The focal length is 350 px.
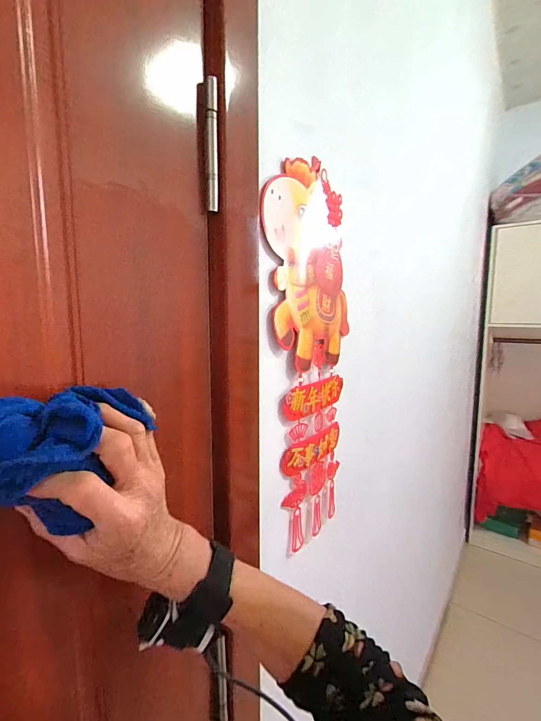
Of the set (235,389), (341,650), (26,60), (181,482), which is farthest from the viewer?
(235,389)

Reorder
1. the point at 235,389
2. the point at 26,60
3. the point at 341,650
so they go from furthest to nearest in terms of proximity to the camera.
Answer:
the point at 235,389
the point at 341,650
the point at 26,60

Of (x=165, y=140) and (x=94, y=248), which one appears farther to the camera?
(x=165, y=140)

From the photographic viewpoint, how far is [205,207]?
0.368 metres

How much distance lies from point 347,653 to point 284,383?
310mm

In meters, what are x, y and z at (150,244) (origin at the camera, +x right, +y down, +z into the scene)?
(-0.112, -0.108, 0.324)

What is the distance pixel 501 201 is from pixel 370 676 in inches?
95.10

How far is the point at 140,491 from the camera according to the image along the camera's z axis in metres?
0.254

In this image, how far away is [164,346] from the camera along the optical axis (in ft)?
1.128

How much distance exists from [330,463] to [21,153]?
580 mm

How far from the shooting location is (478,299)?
2.016m

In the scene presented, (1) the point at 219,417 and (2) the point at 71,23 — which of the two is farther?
(1) the point at 219,417

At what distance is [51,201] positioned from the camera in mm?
255

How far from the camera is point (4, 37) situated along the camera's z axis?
0.225 metres

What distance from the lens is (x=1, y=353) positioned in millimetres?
240

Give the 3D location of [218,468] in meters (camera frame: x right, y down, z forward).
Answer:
(-0.062, 0.128, 0.413)

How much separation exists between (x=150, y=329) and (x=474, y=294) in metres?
2.160

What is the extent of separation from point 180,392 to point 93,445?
14.2cm

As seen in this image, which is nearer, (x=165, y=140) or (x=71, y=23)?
(x=71, y=23)

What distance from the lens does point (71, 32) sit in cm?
25.7

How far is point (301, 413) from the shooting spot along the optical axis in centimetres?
53.8

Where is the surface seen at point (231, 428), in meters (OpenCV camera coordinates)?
(-0.047, 0.082, 0.416)

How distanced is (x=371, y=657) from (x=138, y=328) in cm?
36.4
